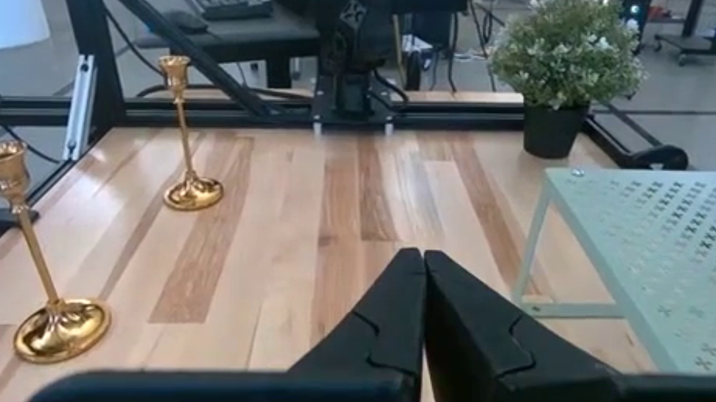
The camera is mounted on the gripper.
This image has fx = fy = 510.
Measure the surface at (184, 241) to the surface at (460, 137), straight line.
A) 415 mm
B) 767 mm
A)
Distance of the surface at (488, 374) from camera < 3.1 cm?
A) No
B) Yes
A)
